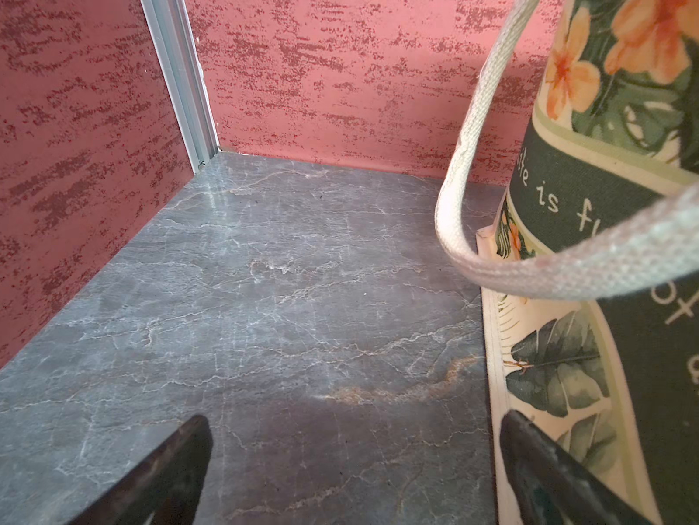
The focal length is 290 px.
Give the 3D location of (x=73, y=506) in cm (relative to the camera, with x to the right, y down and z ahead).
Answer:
(-14.1, 11.7, 15.4)

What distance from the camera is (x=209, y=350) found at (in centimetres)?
21.6

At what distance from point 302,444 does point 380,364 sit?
0.233 feet

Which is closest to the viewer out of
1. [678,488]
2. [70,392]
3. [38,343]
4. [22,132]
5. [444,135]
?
[678,488]

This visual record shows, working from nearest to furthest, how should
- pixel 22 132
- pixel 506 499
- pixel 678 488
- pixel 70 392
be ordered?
1. pixel 678 488
2. pixel 506 499
3. pixel 70 392
4. pixel 22 132

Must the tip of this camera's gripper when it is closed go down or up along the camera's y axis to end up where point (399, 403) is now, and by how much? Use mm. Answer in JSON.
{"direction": "down", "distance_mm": 38}

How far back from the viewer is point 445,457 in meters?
0.18

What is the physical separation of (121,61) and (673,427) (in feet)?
1.60

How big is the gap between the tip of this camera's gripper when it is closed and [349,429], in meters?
0.10

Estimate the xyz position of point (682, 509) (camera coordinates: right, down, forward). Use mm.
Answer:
(97, 67, 84)

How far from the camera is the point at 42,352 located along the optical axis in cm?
20.9

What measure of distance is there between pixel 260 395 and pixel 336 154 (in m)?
0.35

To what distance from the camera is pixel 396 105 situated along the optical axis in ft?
1.28

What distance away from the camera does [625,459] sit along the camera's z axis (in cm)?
10.7

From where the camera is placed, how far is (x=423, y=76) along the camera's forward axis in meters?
0.36

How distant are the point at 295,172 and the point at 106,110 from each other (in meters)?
0.20

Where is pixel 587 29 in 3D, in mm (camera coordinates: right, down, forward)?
(93, -85, 112)

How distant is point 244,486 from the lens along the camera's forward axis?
0.16m

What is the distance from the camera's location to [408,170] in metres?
0.45

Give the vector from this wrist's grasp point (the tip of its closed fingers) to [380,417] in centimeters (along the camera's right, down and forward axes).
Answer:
(1.8, 4.4, 9.4)

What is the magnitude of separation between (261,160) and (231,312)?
253 mm

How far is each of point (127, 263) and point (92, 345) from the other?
0.266ft

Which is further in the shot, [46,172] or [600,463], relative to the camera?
[46,172]

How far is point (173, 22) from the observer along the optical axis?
0.35m

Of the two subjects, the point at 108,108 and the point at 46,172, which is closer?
the point at 46,172

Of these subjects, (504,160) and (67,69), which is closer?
(67,69)

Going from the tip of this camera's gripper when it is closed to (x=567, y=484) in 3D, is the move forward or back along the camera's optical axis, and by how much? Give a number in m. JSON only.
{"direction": "back", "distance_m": 0.030}
